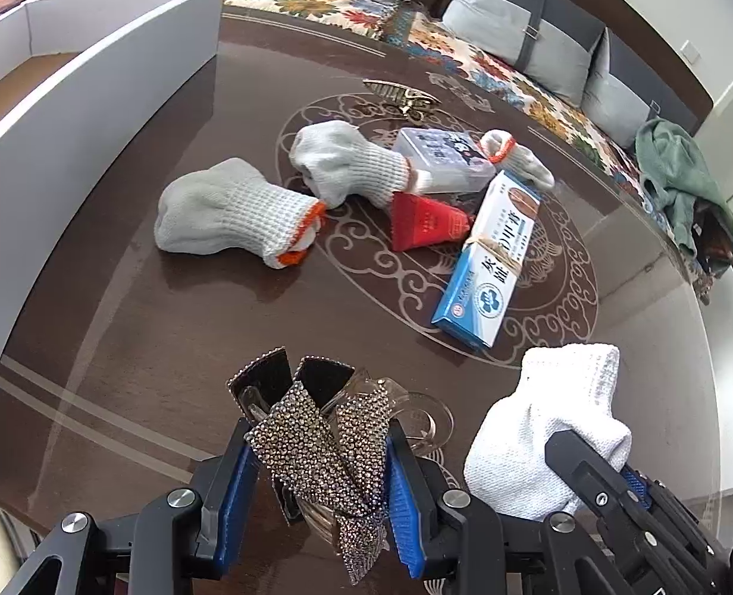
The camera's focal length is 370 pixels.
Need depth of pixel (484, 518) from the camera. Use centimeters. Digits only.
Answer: 7.0
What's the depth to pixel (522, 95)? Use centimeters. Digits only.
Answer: 83.1
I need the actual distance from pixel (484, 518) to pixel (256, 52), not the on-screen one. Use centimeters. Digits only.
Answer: 50.4
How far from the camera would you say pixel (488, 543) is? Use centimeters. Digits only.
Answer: 6.1
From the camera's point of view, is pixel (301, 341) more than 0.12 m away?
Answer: Yep.
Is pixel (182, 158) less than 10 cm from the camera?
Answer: Nope.
